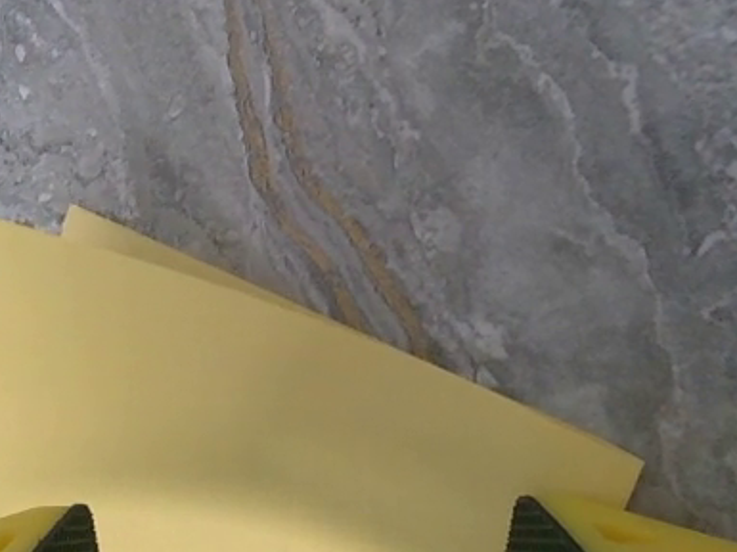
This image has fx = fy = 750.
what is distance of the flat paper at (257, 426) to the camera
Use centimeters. About 10.8 cm.
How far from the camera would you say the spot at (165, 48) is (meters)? It's roughly 0.114 m from the lens.
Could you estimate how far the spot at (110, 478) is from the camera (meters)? It's 0.119 m away.
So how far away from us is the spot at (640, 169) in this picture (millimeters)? Looks like 90 mm.
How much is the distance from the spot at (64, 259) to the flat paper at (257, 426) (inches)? That's roughly 1.8 in.
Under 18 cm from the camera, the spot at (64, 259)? yes
